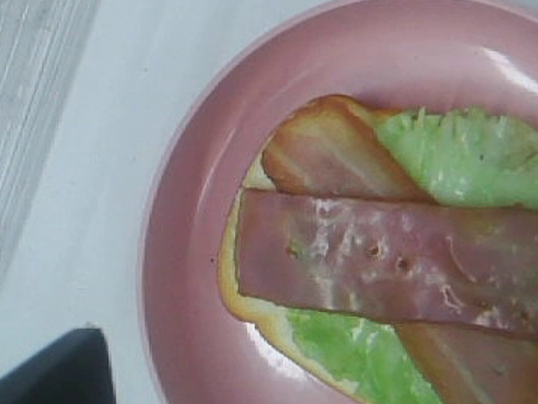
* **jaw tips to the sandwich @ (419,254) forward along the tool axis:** 5.3 inches
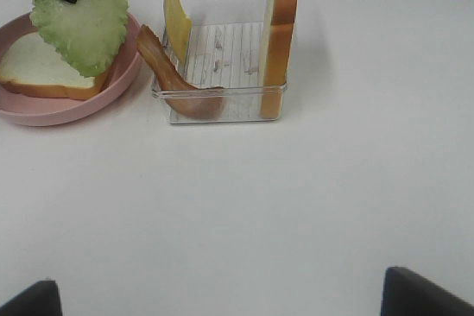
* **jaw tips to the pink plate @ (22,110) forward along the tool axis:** 15.4 inches
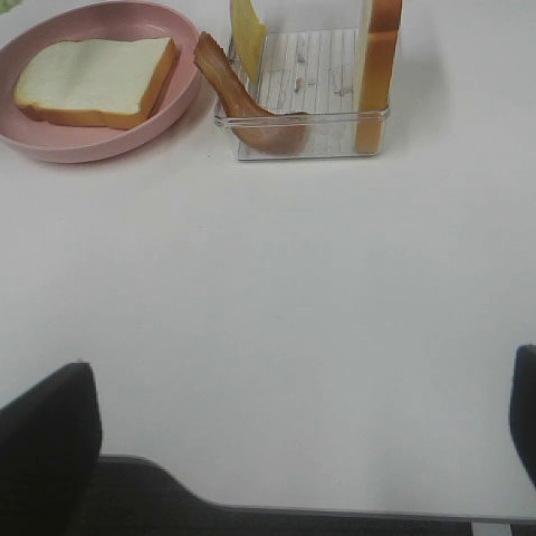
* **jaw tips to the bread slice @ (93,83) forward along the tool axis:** 16.2 inches
